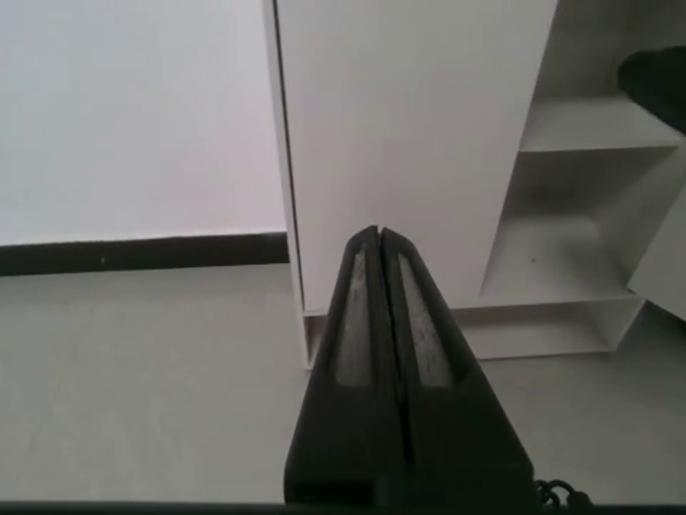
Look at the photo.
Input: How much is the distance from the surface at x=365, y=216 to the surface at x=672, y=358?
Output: roughly 20.1 in
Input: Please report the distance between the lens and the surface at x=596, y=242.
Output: roughly 23.7 in
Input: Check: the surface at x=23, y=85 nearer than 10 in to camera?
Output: no
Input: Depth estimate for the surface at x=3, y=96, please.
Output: roughly 22.3 in
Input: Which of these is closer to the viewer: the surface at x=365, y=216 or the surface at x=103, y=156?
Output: the surface at x=365, y=216
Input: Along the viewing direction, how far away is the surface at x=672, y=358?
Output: roughly 25.2 in
